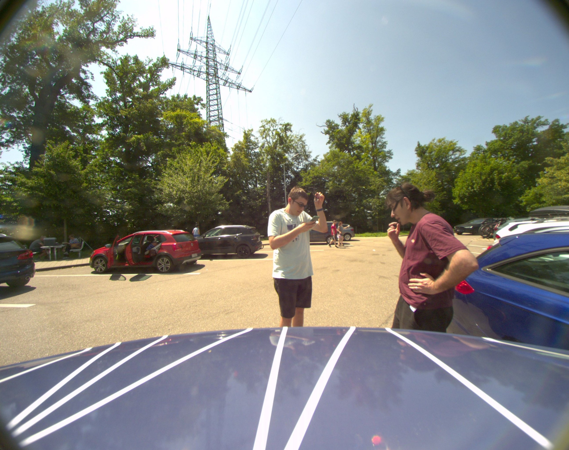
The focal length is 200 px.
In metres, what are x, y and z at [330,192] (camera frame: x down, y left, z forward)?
(-5.30, -6.88, 30.53)

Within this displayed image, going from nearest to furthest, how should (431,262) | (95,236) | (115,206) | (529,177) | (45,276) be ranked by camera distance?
(431,262) → (45,276) → (95,236) → (115,206) → (529,177)

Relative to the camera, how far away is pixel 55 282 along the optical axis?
6638 mm

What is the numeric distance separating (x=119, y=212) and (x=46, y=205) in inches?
362

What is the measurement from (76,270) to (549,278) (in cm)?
1277

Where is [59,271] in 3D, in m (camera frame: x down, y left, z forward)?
(1.79, 9.16, 8.09)

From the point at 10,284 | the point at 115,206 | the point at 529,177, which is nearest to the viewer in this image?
the point at 10,284

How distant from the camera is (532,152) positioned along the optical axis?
147ft

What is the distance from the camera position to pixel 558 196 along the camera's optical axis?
14.8 metres

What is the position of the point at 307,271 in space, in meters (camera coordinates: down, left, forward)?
(0.48, -0.23, 2.15)

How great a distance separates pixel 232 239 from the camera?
376 inches

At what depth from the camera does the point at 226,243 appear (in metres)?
9.49

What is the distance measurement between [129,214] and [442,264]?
23830 mm

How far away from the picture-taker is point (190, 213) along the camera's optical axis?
16.5 meters

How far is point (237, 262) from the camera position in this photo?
9.32 m

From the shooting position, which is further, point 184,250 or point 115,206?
point 115,206

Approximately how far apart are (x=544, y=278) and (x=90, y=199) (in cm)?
1780

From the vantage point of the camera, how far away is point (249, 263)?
9.20 metres

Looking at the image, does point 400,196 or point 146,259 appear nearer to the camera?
point 146,259

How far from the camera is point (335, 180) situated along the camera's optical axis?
28.8m

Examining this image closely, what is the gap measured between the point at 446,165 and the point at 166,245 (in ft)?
158

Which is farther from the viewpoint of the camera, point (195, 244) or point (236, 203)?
point (236, 203)

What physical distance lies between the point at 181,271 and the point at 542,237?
9.53m
